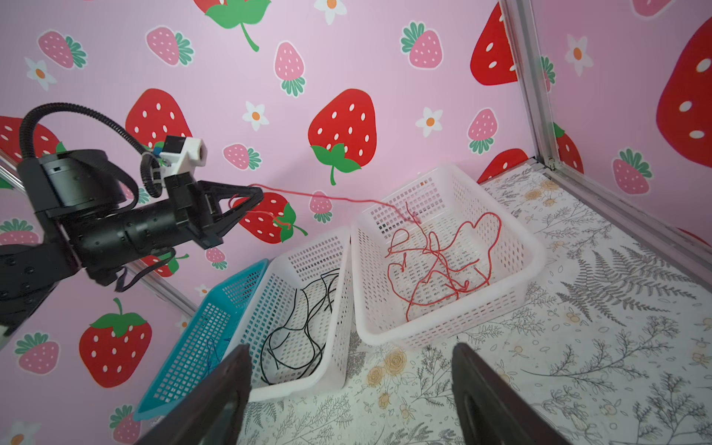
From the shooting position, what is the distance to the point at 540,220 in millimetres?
449

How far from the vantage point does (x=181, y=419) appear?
0.202ft

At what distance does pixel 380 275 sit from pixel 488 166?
38.1 centimetres

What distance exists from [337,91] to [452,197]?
34.4cm

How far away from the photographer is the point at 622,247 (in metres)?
0.347

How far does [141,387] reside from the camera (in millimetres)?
727

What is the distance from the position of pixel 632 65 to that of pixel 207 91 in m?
0.737

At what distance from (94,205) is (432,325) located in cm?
41.2

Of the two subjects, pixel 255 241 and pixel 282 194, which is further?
pixel 255 241

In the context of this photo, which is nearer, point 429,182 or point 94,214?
point 94,214

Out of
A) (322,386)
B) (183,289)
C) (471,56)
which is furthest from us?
(183,289)

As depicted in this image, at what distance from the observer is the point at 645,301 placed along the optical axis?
0.294 meters

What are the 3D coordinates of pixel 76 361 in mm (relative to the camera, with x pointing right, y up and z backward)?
(-709, -349, -641)

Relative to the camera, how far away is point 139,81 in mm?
571

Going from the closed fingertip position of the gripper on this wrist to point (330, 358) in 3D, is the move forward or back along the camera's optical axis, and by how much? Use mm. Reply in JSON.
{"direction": "forward", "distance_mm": 265}

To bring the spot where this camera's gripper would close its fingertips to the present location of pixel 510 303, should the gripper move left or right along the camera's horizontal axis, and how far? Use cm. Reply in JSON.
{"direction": "right", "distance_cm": 22.1}

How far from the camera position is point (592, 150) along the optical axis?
0.456 m

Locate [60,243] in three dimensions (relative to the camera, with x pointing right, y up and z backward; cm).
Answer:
(-29.7, -2.6, -25.3)

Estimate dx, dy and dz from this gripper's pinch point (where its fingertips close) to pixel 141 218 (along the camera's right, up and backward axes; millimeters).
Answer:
(-249, 48, -202)

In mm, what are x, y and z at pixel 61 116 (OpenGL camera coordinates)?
(-719, 231, -615)

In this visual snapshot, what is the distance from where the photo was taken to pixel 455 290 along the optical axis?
429 mm

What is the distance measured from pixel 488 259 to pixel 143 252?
0.510m

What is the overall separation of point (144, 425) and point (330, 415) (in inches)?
26.33

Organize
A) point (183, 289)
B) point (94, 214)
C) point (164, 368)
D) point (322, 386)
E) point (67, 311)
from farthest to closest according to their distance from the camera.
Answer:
point (183, 289)
point (67, 311)
point (164, 368)
point (322, 386)
point (94, 214)

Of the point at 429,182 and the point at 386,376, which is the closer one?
the point at 386,376

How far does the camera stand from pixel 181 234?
0.312 meters

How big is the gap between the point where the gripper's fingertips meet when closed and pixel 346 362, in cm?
40.5
